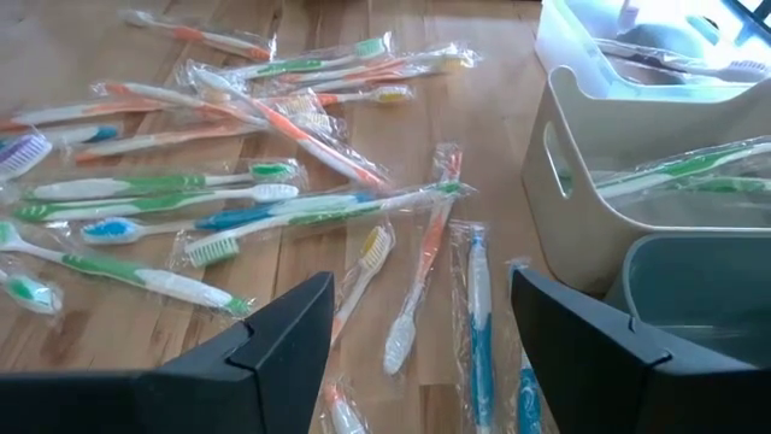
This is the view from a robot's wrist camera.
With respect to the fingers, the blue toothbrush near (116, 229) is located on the left.
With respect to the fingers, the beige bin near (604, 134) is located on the right.
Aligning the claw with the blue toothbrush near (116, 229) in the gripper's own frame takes 18.3 cm to the left and 3.7 cm down.
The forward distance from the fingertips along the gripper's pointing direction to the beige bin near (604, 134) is 21.4 cm.
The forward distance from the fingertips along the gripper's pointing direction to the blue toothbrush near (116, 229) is 12.7 cm.
